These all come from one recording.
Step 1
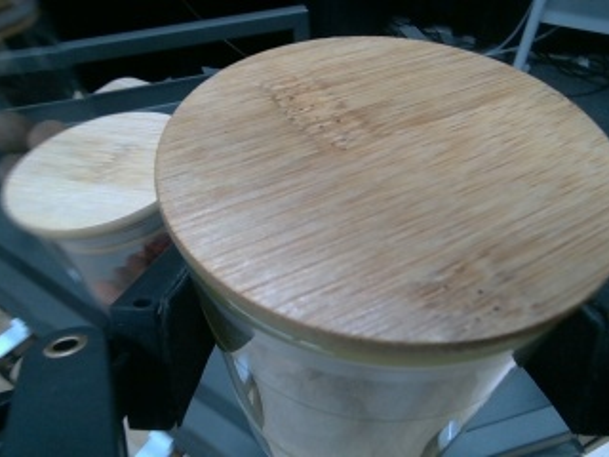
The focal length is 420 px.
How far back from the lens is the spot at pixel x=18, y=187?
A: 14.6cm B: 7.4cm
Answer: A
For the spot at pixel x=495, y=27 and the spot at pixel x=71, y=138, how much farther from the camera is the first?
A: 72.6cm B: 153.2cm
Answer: B
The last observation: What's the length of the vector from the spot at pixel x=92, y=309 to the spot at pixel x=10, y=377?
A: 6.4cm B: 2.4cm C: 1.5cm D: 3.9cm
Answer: A
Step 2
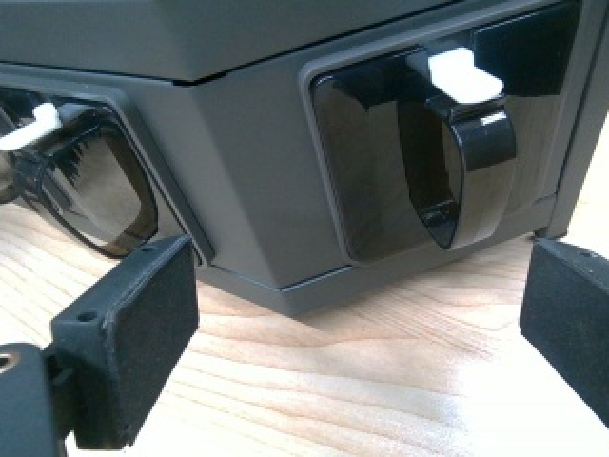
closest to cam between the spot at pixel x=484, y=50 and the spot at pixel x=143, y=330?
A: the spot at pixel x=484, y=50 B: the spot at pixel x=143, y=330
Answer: B
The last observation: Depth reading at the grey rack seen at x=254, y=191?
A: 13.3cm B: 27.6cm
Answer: A
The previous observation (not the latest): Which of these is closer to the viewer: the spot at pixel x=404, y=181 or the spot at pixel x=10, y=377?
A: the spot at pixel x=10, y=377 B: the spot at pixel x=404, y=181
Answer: B
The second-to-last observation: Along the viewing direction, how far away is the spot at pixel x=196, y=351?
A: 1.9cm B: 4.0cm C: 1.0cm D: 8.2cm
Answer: D
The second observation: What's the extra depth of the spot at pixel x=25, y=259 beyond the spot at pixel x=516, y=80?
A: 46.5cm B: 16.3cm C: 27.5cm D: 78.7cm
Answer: B
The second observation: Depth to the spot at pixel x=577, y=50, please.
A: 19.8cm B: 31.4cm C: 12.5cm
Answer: C
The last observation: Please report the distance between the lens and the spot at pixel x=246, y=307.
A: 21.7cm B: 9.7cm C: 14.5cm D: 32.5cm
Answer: A
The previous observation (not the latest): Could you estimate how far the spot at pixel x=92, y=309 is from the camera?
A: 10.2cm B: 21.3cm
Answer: B
